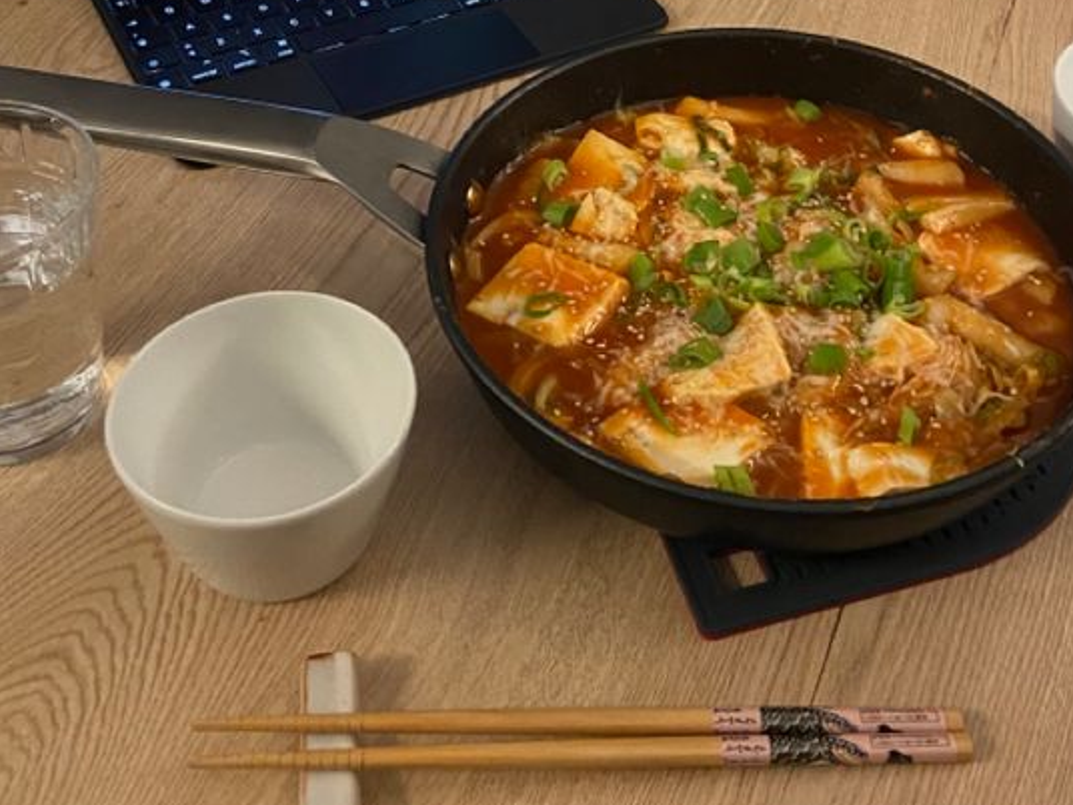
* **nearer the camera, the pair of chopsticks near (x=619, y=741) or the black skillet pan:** The pair of chopsticks.
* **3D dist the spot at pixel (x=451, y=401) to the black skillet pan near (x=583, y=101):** 131 millimeters.
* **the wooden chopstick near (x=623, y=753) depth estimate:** 694 millimeters.
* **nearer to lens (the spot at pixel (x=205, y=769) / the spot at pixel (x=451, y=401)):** The spot at pixel (x=205, y=769).
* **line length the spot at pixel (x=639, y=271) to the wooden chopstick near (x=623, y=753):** 185 millimeters.
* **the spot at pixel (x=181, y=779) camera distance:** 691 millimeters.
